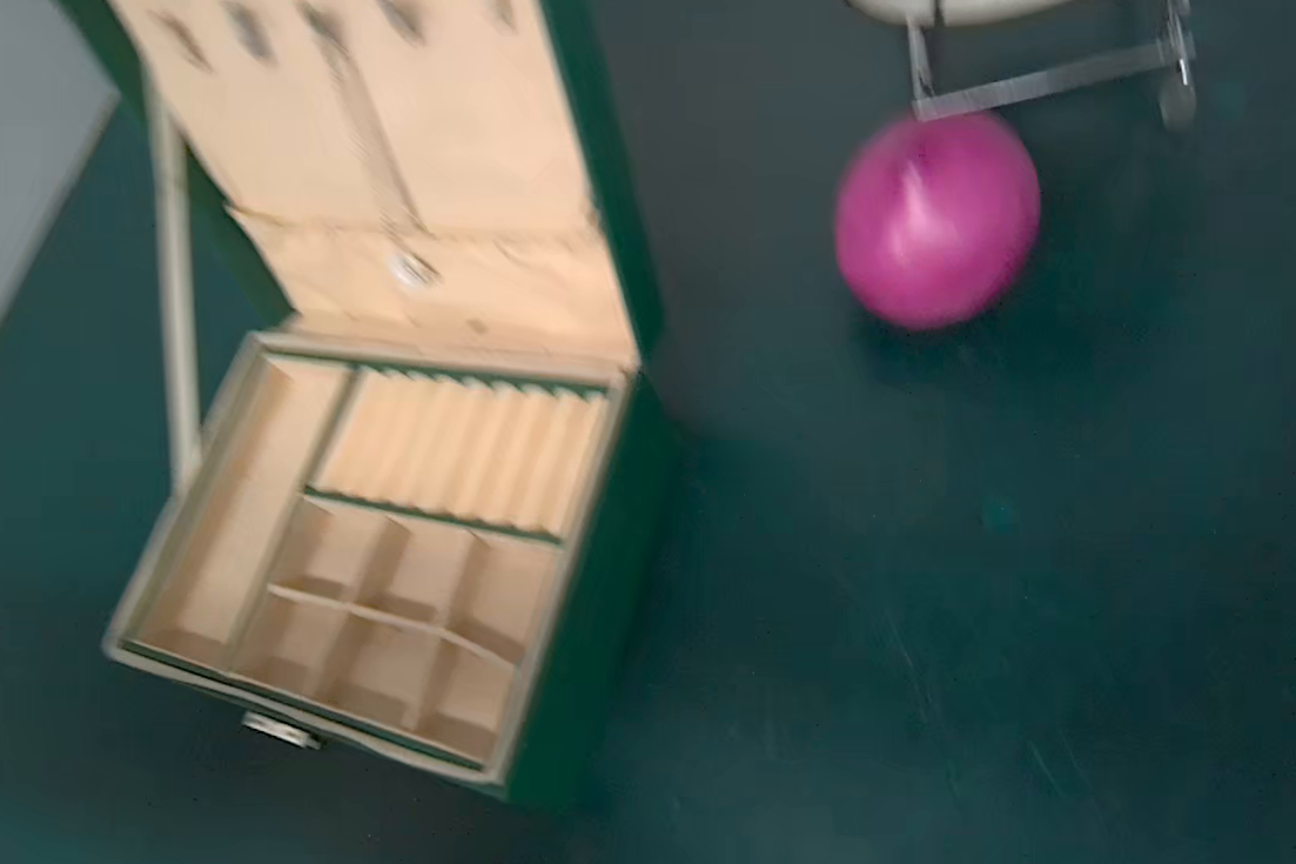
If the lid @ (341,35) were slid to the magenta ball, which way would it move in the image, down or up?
Down

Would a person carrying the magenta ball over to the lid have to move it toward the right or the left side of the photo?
Left

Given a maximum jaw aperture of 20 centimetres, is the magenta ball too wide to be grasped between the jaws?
No

